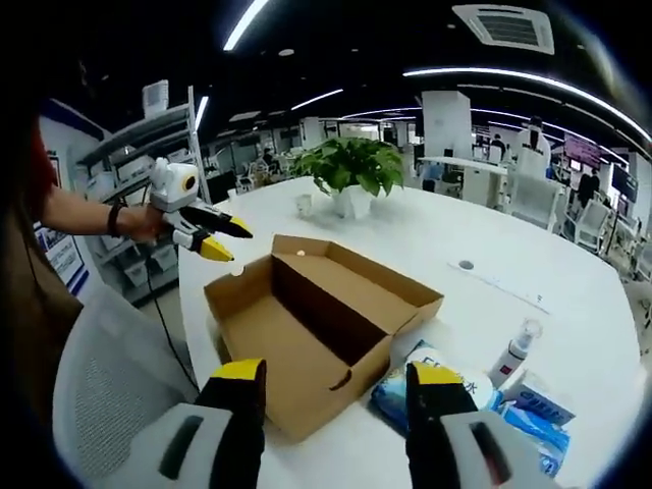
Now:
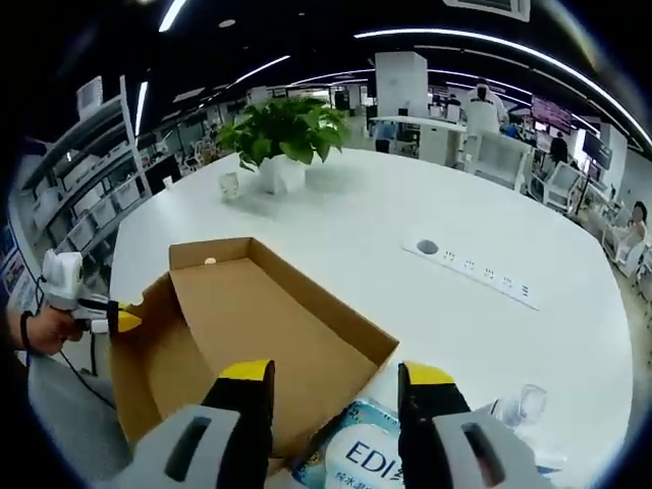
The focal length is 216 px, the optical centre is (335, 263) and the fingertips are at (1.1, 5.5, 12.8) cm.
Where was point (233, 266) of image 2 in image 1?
[317, 259]
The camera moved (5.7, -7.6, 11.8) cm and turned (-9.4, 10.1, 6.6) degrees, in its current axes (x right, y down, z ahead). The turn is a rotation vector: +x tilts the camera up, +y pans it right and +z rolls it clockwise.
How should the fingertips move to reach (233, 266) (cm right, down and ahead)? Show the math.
Match in image 1: (317, 259)
Lens distortion: too large to triangulate
Depth ≈ 32.3 cm
Right of the camera ≈ -16.6 cm
Down from the camera ≈ 0.5 cm
Offset = (right, down, depth) - fingertips = (-16.6, 0.5, 32.3) - (1.1, 5.5, 12.8) = (-17.7, -5.0, 19.5) cm
Would closing now pinch that exact spot? no
